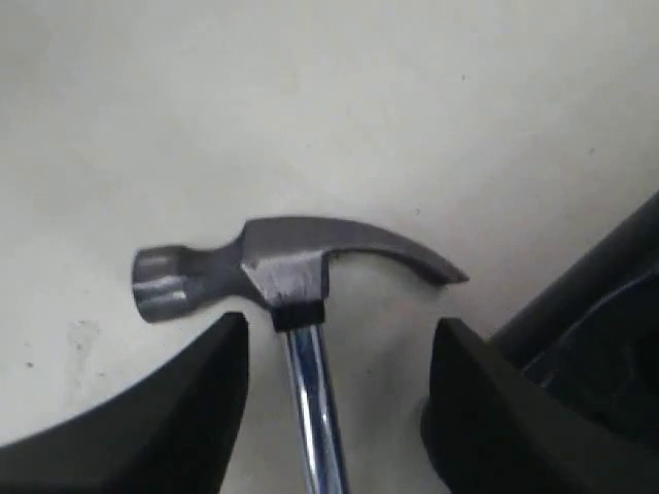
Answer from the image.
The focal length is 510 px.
I want to know how far the hammer at 283,262 is from the camera. (Unit: metres) about 0.130 meters
depth of pixel 631,220
(Unit: metres) about 0.168 meters
Pick the farther one: pixel 123,433 or pixel 130,136. pixel 130,136
